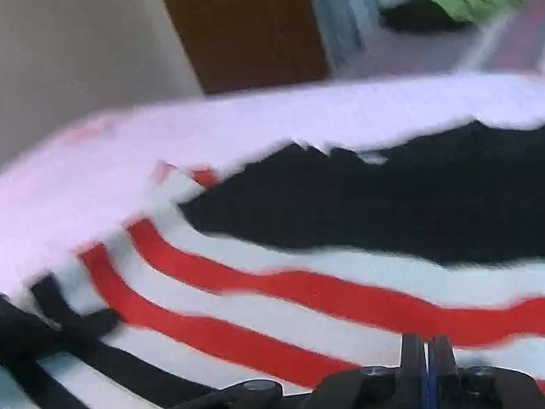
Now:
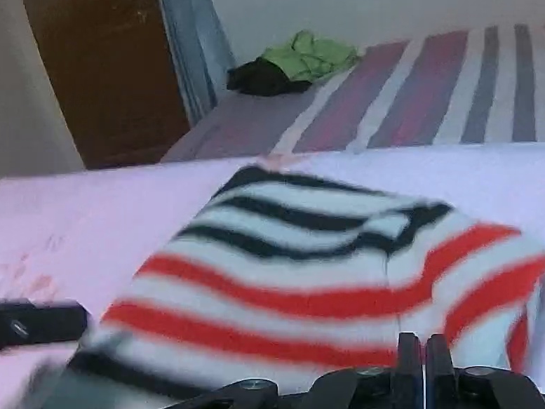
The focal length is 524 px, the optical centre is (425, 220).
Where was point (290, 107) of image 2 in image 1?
[455, 47]
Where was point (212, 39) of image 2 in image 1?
out of view
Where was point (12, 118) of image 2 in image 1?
[132, 63]
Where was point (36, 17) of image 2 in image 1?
out of view
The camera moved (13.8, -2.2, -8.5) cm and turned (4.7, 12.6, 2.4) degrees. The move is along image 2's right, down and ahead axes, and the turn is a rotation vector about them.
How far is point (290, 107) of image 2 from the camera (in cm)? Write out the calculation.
Match in image 1: (455, 47)
Lens distortion: too large to triangulate
Depth ≈ 134.6 cm
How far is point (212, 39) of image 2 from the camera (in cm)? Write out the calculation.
Match in image 1: out of view, so can't triangulate
Depth ≈ 175.7 cm
